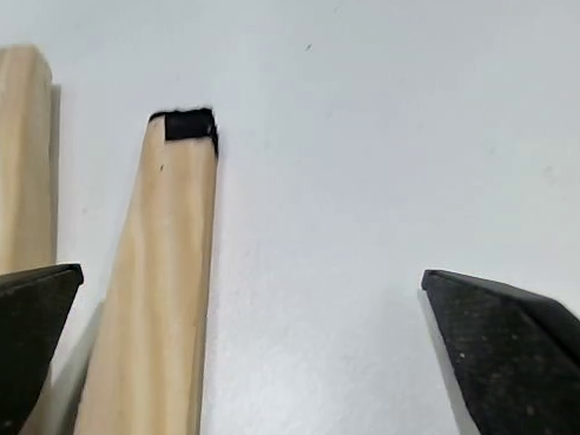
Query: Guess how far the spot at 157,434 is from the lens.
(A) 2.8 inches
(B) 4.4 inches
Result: A
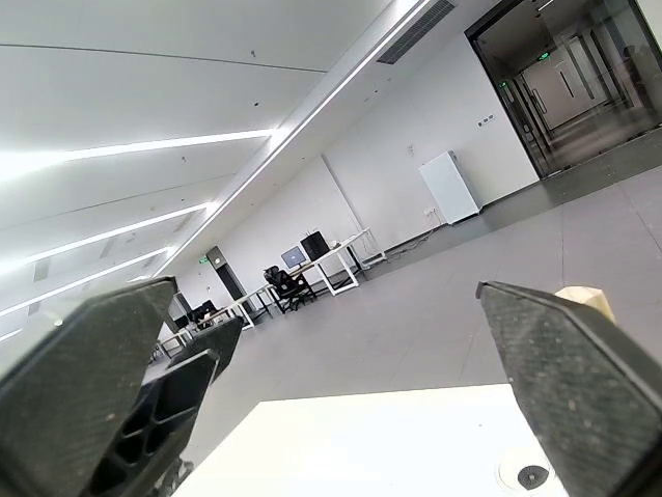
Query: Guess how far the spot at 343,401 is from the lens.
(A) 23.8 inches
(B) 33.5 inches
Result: A
